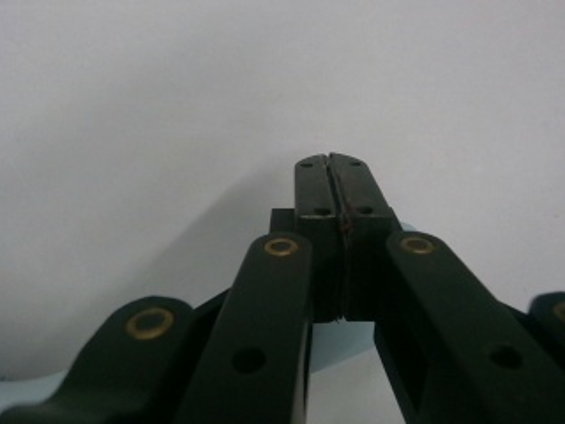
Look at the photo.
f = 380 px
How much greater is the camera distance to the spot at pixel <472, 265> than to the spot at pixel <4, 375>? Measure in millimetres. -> About 26 mm.
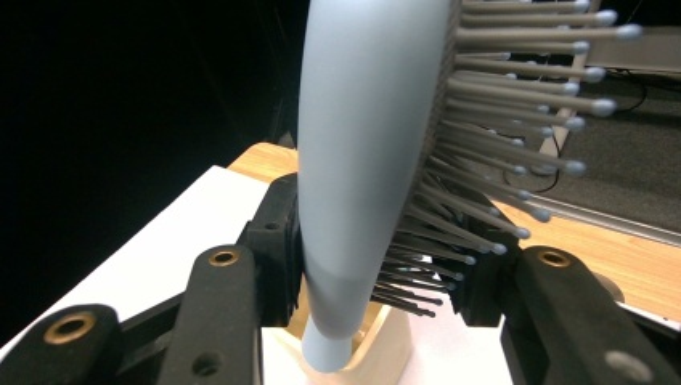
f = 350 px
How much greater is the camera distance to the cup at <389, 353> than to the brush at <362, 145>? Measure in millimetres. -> About 189 mm.
